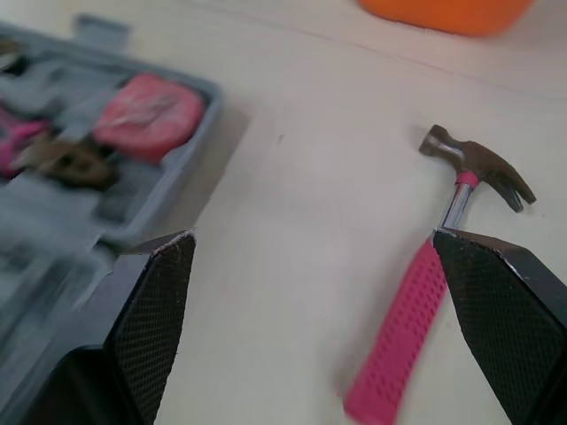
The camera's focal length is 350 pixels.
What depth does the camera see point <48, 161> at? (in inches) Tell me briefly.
Depth: 7.7 in.
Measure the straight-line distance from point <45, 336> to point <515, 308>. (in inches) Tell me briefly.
~7.2 in
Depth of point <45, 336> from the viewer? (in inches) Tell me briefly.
Approximately 6.2 in.
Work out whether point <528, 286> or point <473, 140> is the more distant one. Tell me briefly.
It's point <473, 140>.
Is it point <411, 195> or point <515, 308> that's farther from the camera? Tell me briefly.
My answer is point <411, 195>.
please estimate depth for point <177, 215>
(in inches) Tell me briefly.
7.8 in or so.
